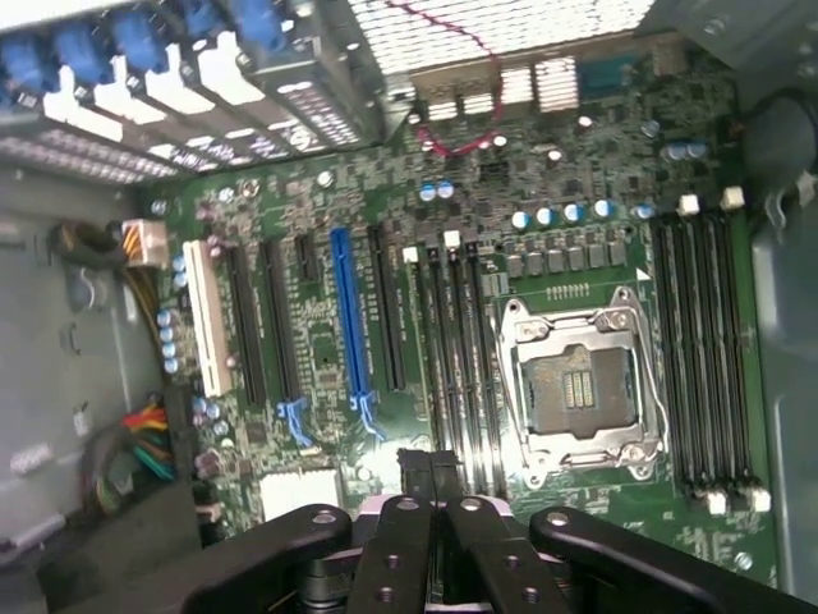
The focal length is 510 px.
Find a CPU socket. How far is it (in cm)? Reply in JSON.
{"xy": [586, 408], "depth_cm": 26.5}
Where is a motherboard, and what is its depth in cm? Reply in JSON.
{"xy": [529, 306], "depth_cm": 26.8}
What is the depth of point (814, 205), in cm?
20.7
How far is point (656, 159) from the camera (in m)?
0.255
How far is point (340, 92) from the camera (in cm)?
19.6
